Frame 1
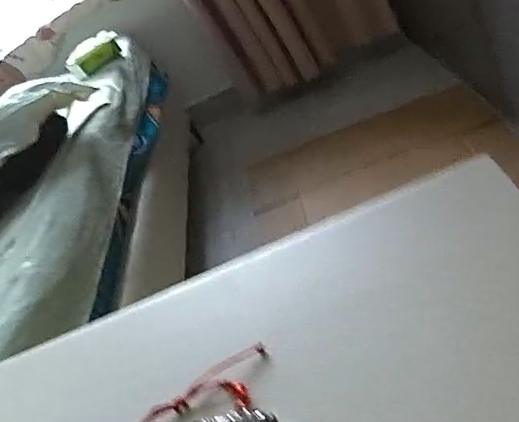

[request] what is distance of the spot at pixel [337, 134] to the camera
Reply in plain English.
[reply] Approximately 136.4 cm.
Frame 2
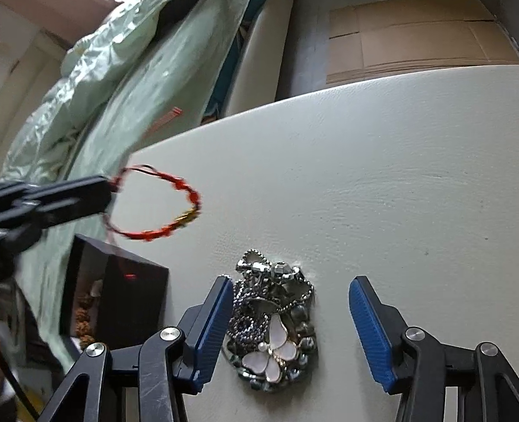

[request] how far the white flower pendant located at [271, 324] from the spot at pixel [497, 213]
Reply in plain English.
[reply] ~13.9 cm
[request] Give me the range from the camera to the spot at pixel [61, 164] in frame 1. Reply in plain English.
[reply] I'd estimate 78.9 cm.
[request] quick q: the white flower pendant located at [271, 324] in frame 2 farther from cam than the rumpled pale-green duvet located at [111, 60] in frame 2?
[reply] No.
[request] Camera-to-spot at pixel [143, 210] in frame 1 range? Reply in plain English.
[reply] Its depth is about 92.6 cm.
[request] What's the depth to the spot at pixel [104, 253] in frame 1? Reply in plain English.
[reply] Roughly 71.5 cm.
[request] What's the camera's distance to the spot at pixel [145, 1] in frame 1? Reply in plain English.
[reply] Estimated at 157.0 cm.
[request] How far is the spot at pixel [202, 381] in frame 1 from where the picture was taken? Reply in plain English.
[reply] Maybe 26.9 cm.
